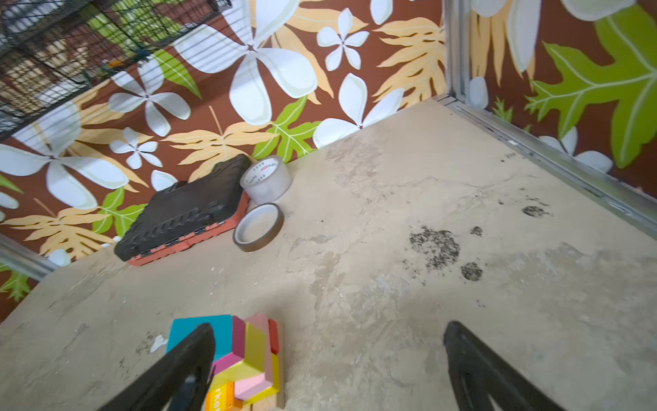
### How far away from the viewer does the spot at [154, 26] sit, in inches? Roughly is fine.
15 in

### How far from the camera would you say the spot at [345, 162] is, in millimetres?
449 mm

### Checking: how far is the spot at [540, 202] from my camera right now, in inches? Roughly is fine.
10 in

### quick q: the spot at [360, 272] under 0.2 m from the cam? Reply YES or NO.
NO

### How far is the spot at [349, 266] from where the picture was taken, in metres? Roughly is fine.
0.29 m

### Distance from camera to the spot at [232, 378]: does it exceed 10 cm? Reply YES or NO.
YES

